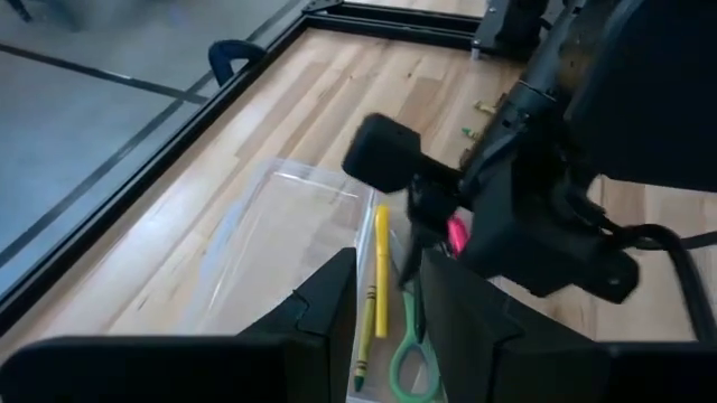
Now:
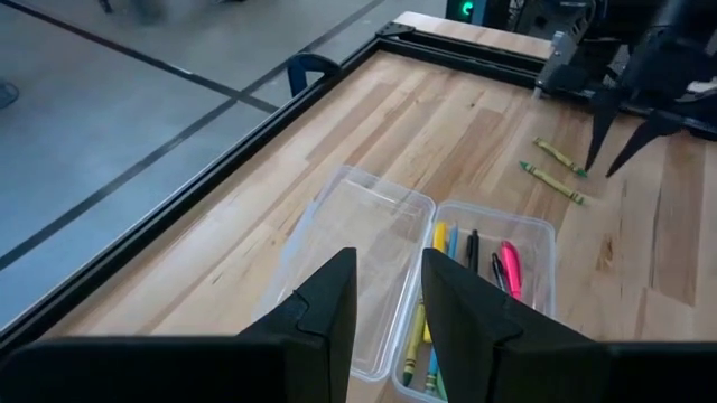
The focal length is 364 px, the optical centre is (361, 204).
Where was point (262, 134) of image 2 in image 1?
[184, 135]
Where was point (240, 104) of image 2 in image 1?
[187, 105]
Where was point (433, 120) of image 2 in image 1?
[369, 96]
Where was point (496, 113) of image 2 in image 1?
[435, 81]
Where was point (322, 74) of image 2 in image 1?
[246, 61]
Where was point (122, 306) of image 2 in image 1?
hidden
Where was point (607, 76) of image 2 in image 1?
[543, 28]
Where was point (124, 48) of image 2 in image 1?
[51, 58]
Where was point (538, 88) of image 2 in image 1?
[475, 49]
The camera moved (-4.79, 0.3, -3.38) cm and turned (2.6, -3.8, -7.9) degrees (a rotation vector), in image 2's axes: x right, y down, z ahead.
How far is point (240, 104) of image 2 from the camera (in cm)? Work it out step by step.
In image 1: (187, 105)
Lens distortion: small
Corrected for the turn = (187, 105) rotated by (-2.6, 3.8, 7.9) degrees = (231, 105)
Shift in x = 231 - 240 = -9 px, too small to triangulate
Depth: about 234.1 cm
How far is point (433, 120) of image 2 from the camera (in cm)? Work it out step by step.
In image 1: (369, 96)
Lens distortion: small
Corrected for the turn = (369, 96) rotated by (-2.6, 3.8, 7.9) degrees = (406, 117)
Shift in x = 406 - 433 = -27 px
Pixels from centre = 406 - 361 = 45 px
Depth = (focal length * move right - pixels from centre * move ahead) / shift = (364 * (-4.79) - 45 * (-3.38)) / (-27) = (-1743.56 - (-152.1)) / (-27) = -1591.46 / (-27) = 58.9 cm
